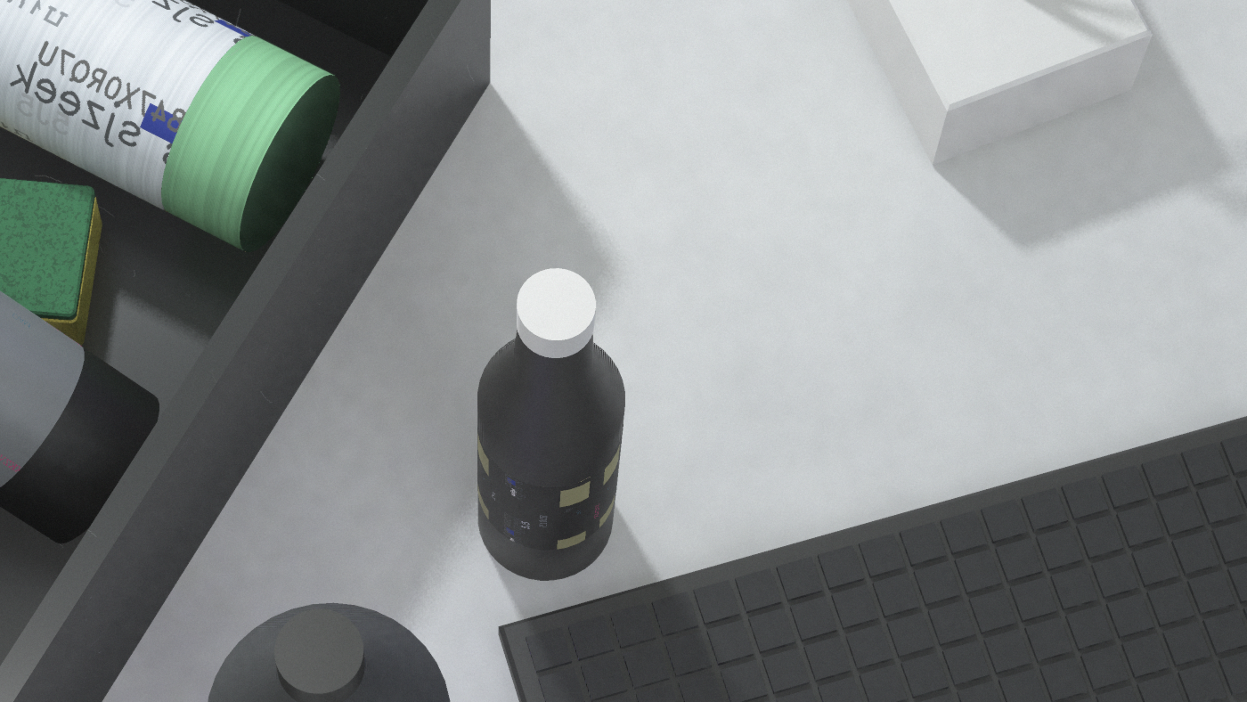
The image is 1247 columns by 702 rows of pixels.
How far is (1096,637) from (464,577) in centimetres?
27.6

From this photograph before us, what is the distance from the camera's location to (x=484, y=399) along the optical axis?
4.411 ft

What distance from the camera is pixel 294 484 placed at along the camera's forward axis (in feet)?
4.86

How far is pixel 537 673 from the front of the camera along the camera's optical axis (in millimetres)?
1438

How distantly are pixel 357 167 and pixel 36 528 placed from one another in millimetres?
206

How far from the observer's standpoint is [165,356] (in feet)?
4.92

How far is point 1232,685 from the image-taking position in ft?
4.74

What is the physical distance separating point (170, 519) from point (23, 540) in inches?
3.73

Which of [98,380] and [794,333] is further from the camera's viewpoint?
[794,333]

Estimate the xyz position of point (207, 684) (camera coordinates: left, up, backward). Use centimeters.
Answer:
(17.9, -14.4, -144.4)

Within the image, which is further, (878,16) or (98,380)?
(878,16)

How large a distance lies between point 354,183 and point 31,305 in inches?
6.30

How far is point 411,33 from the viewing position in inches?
56.60

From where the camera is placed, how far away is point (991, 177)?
1.56 m

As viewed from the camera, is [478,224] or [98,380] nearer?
[98,380]

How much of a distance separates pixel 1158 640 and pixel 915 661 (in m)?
0.11

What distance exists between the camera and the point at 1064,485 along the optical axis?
1478 mm

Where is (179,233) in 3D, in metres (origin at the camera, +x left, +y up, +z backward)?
(0.202, 0.053, -1.525)

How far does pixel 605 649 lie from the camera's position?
56.69 inches

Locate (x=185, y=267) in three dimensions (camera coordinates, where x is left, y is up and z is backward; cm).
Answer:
(19.9, 3.8, -151.8)

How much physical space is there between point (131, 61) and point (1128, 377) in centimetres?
46.9
